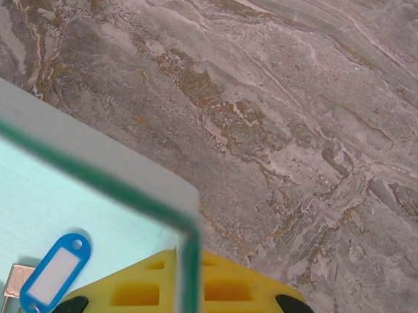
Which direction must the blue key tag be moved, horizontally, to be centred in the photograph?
right
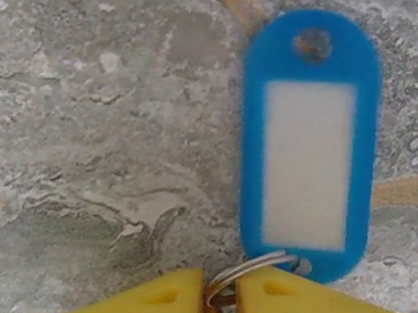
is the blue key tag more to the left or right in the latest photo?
right
